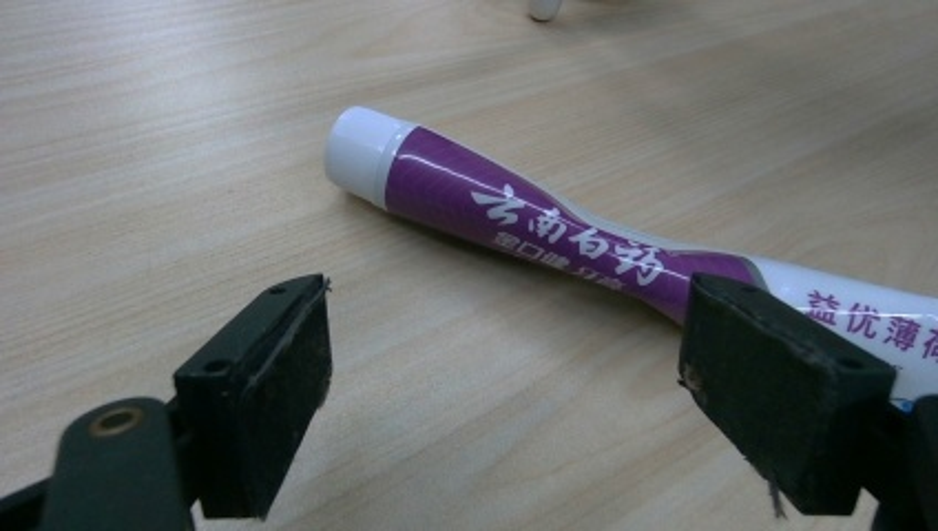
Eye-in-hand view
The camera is 12.2 centimetres above the table.
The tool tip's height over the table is 2.9 centimetres.
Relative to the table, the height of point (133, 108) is 0.0 centimetres.
